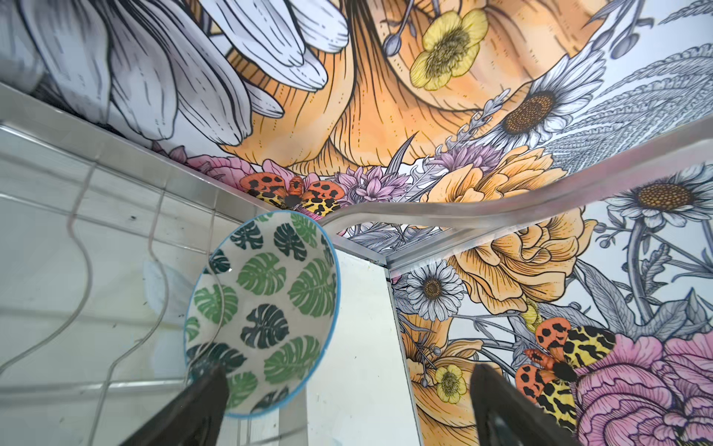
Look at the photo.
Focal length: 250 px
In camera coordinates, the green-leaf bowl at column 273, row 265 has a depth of 21.5 cm.
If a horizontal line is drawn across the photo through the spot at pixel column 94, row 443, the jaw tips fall above it.
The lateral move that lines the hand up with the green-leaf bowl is 6.3 cm to the left.
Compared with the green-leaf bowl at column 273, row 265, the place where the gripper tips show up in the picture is lower.
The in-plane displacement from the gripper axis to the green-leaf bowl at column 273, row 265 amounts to 6.3 cm to the left and 3.0 cm down.
